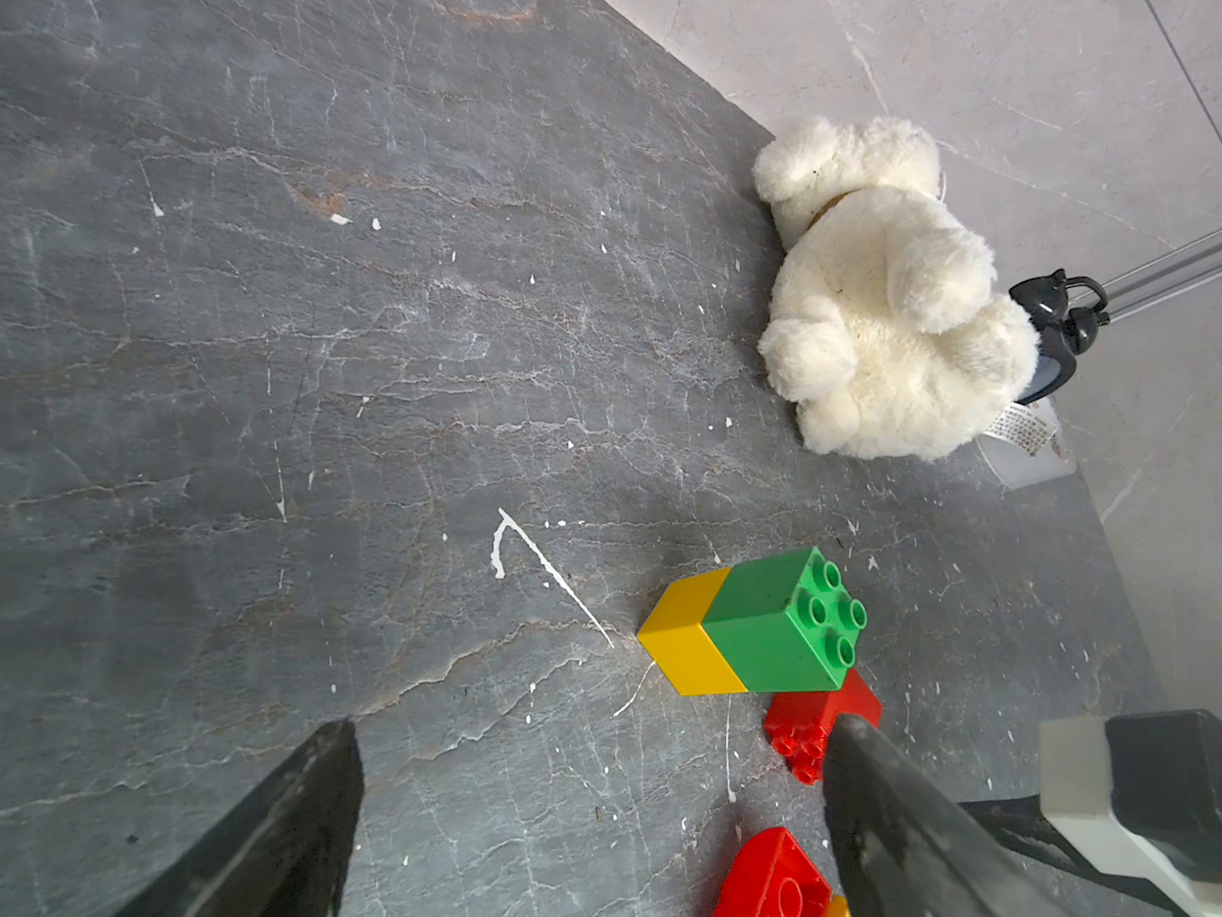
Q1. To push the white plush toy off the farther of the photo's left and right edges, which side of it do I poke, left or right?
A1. right

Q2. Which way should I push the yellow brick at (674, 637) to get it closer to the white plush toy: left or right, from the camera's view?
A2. right

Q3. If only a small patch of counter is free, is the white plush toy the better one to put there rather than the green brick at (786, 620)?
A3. no

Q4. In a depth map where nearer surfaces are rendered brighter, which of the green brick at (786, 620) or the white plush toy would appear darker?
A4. the white plush toy

